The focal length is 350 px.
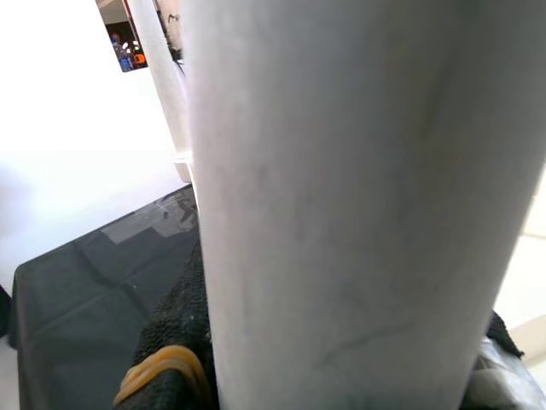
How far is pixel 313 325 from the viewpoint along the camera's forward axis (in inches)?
2.24

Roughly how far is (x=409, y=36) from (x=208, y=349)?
2.44 inches

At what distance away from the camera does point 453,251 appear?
0.167 feet

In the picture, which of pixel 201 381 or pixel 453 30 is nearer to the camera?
pixel 453 30

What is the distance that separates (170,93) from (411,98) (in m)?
0.45

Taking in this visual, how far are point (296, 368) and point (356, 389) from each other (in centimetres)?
1.1

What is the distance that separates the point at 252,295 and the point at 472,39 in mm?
48

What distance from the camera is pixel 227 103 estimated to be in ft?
0.16

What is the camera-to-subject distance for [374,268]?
52mm

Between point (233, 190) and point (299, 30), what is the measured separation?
0.080 ft

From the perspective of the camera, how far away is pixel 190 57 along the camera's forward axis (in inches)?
2.03

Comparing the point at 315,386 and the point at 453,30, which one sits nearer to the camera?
the point at 453,30

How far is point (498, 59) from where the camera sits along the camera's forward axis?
44 mm

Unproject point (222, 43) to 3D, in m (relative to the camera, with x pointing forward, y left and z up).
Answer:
(0.047, 0.007, 0.022)

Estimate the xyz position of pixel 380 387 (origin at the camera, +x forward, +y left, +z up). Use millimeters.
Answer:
(61, -19, -34)

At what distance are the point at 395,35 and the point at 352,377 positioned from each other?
0.180 ft

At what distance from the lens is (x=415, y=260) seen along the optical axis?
0.167 feet

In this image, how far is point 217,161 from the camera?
0.05 meters

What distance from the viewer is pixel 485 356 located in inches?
2.56

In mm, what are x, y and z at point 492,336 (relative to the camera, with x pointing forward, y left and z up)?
(65, -42, -26)
